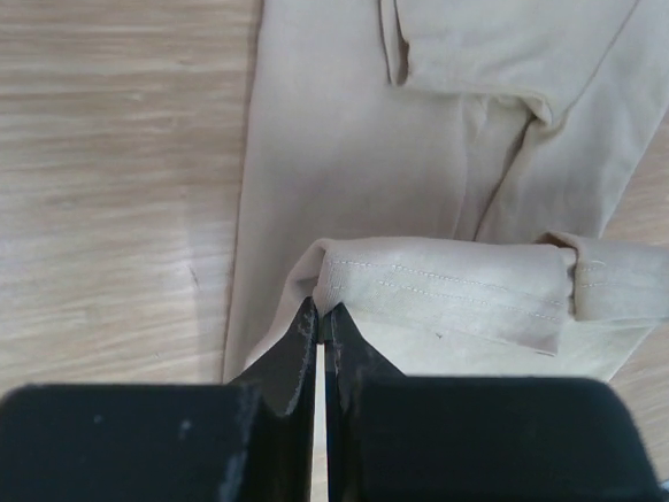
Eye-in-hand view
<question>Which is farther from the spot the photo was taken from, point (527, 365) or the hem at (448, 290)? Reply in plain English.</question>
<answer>Comparing point (527, 365) with the hem at (448, 290), the object at greater depth is point (527, 365).</answer>
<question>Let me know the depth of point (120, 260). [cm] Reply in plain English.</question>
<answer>From where the picture was taken, point (120, 260) is about 19.8 centimetres away.</answer>
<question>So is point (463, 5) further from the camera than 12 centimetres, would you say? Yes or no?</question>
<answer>yes</answer>
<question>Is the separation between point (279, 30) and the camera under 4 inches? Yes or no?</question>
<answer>no</answer>
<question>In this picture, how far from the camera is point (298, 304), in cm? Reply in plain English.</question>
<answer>Point (298, 304) has a depth from the camera of 16.4 centimetres.</answer>
